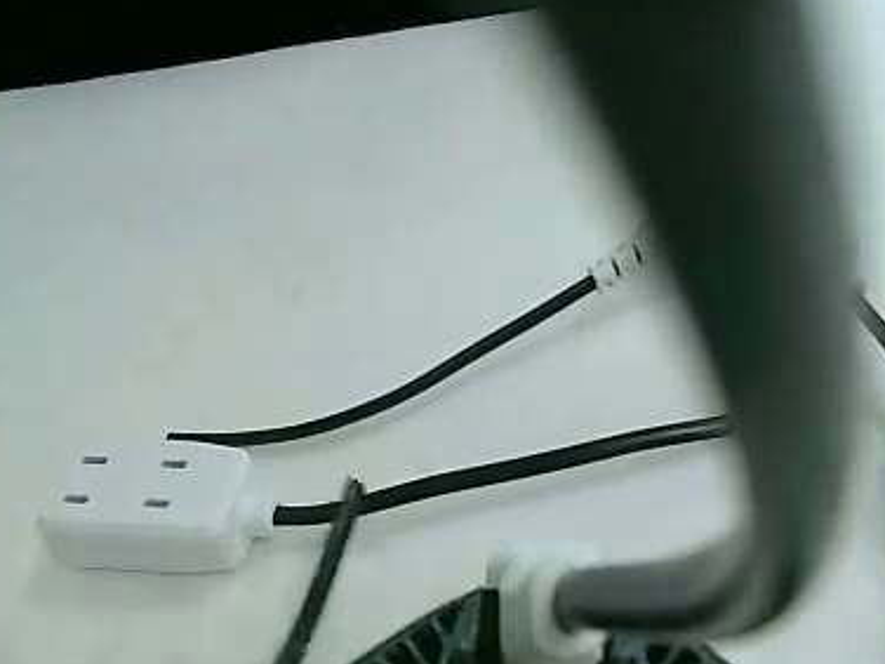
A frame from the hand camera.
What gripper opening do I need for the small white plug at pixel (x=158, y=509), in m? A rough figure will do. -> 0.03
The small white plug at pixel (x=158, y=509) length, in m? A rough figure will do. -> 0.05
Can you tell how far the small white plug at pixel (x=158, y=509) is from the camera, in m? A rough figure will do. -> 0.25
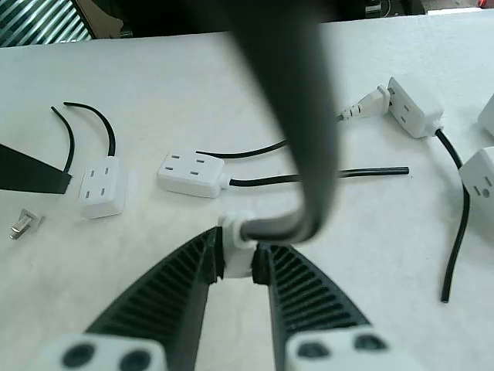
Can you tell how far the small white plug at pixel (x=103, y=188) is from the camera, in m? A rough figure will do. -> 0.26
